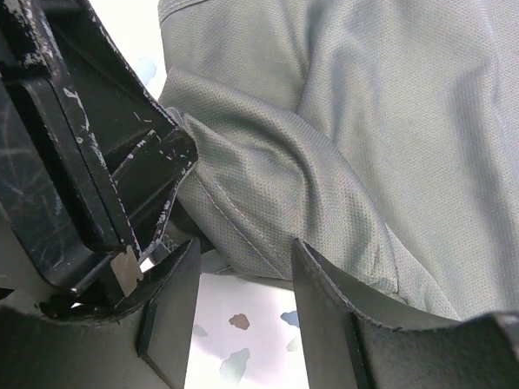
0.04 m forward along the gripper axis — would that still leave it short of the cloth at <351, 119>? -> yes
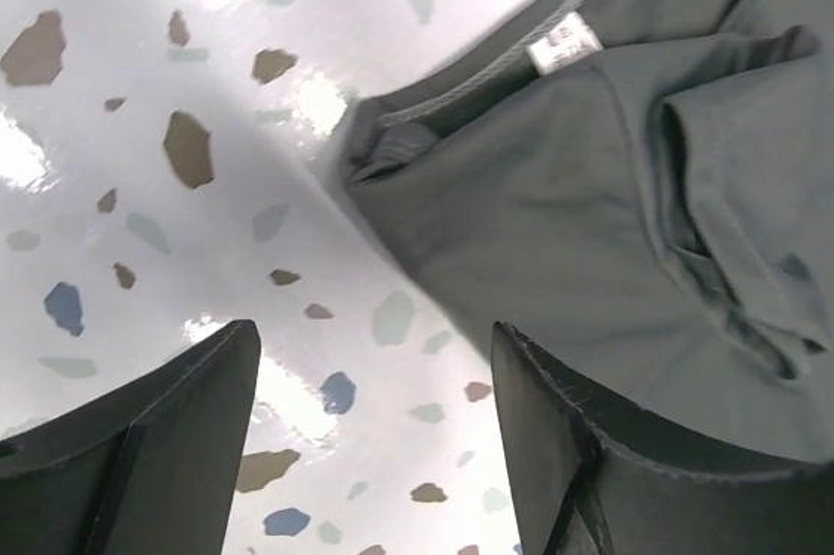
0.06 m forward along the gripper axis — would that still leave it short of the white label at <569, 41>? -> yes
